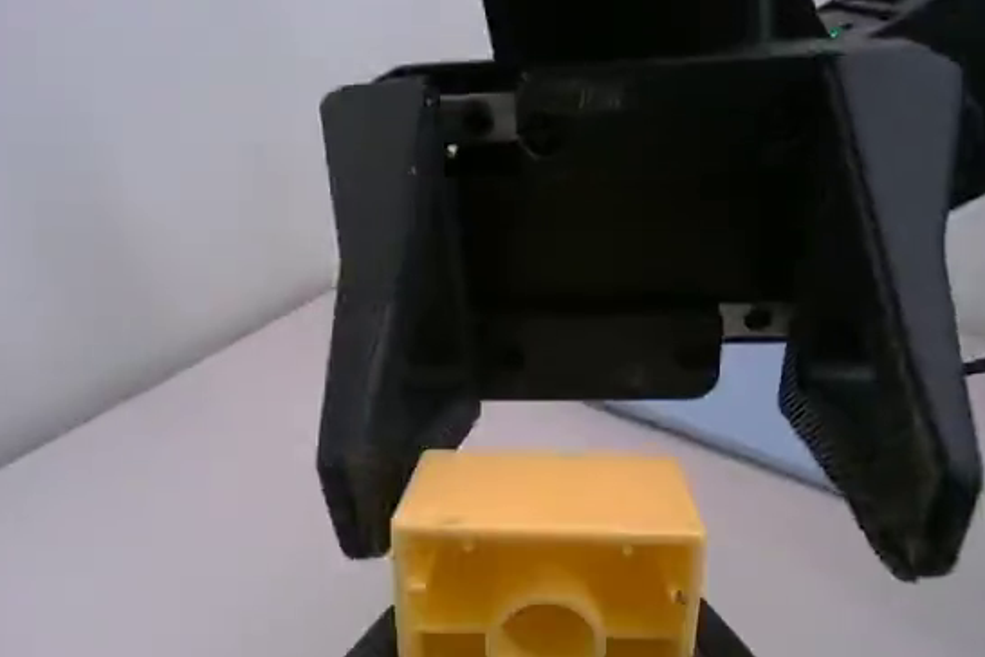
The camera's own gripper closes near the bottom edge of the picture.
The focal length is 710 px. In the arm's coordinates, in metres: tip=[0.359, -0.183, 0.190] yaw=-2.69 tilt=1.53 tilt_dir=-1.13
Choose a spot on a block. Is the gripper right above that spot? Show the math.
Block: pixel (545, 618)
Where the gripper would land: (545, 636)
Error right in the image ≈ -0.002 m
Error up in the image ≈ -0.011 m, ignoring height (the point only appears above the landing spot because of the viewpoint)
Image right, in the arm's axes = (cos(yaw), sin(yaw)) = (cos(-2.69), sin(-2.69)) = (-0.900, -0.436)
Image up, in the arm's axes = (-sin(yaw), cos(yaw)) = (0.436, -0.900)
Move = error right × image right + error up × image up = -0.002 × (-0.900, -0.436) + (-0.011) × (0.436, -0.900) = (-0.003, 0.011) m
New position = tip + move = (0.359, -0.183) + (-0.003, 0.011) = (0.356, -0.172) m
Length of the move = √((-0.003)² + 0.011²) = 0.011 m
Lined up (within 0.02 m)? 0.011 < 0.02, so yes
